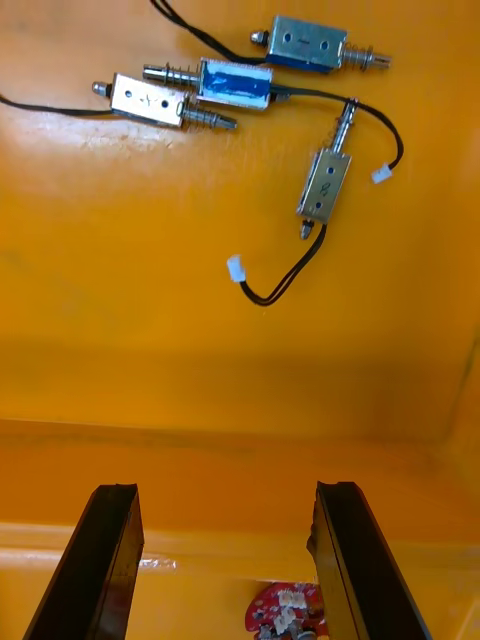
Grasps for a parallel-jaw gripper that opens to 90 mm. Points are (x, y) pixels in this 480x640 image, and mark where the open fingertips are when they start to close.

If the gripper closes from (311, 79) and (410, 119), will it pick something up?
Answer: No

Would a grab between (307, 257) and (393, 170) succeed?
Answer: No

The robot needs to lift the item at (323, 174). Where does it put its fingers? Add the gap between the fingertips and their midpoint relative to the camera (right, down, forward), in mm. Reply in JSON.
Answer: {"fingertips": [[281, 172], [355, 197]], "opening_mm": 37, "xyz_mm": [41, -58, 183]}

